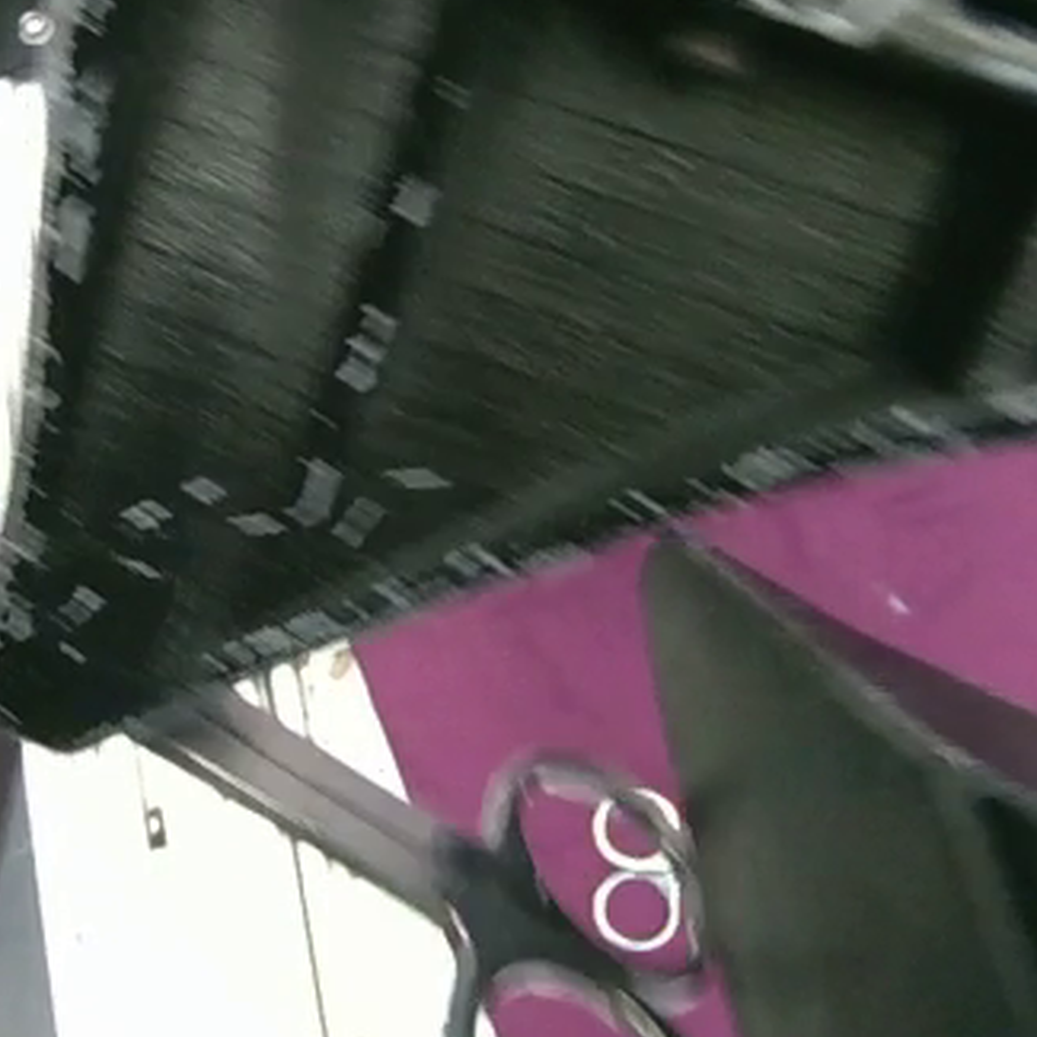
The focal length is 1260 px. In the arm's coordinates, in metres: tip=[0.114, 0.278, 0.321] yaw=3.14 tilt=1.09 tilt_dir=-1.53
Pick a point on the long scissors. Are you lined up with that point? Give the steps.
Long scissors: at (480, 891)
Going straight down, the gripper lands at: (342, 560)
Error right in the picture: about 0.016 m
Error up in the picture: about -0.034 m
Picture right, in the arm's axes = (cos(yaw), sin(yaw)) = (cos(3.14), sin(3.14)) = (-1.000, 0.002)
Picture up, in the arm's axes = (-sin(yaw), cos(yaw)) = (-0.002, -1.000)
Move = error right * picture right + error up * picture up = 0.016 * (-1.000, 0.002) + (-0.034) * (-0.002, -1.000) = (-0.016, 0.034) m
Target = tip + move = (0.114, 0.278) + (-0.016, 0.034) = (0.098, 0.312) m
Length of the move = sqrt((-0.016)^2 + 0.034^2) = 0.038 m
Lined up (within 0.02 m)? 0.038 >= 0.02, so no
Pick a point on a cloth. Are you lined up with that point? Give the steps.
Cloth: at (1019, 566)
Going straight down, the gripper lands at: (342, 560)
Error right in the picture: about 0.209 m
Error up in the picture: about 0.022 m
Picture right, in the arm's axes = (cos(yaw), sin(yaw)) = (cos(3.14), sin(3.14)) = (-1.000, 0.002)
Picture up, in the arm's axes = (-sin(yaw), cos(yaw)) = (-0.002, -1.000)
Move = error right * picture right + error up * picture up = 0.209 * (-1.000, 0.002) + 0.022 * (-0.002, -1.000) = (-0.209, -0.022) m
Target = tip + move = (0.114, 0.278) + (-0.209, -0.022) = (-0.095, 0.256) m
Length of the move = sqrt((-0.209)^2 + (-0.022)^2) = 0.210 m
Lined up (within 0.02 m)? 0.210 >= 0.02, so no
